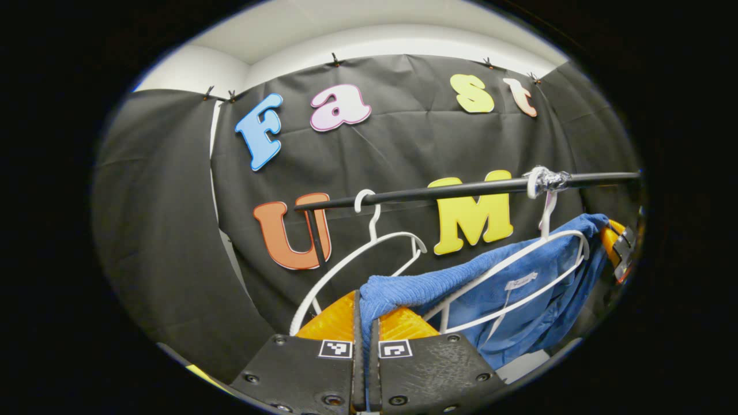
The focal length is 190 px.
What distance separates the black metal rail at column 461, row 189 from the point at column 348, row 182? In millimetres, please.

422 mm or so.

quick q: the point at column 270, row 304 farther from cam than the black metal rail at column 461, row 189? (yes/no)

yes

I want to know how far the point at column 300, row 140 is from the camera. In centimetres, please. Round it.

I'd say 54 cm.

